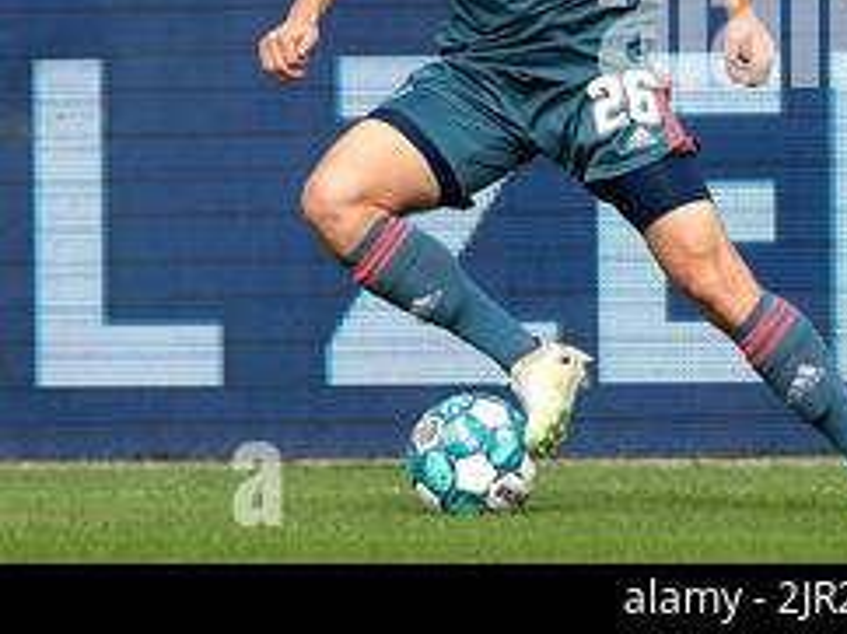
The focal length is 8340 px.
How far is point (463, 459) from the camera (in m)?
18.906
